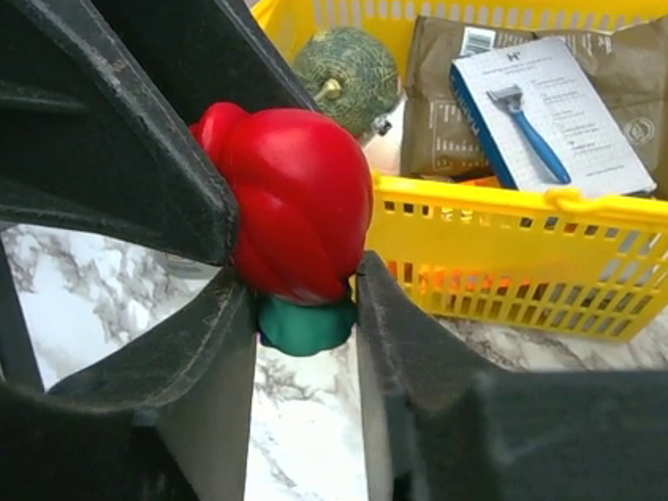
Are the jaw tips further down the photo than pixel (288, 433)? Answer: no
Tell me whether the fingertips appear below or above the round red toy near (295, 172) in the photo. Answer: below
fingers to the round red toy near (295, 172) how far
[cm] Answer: 4.3
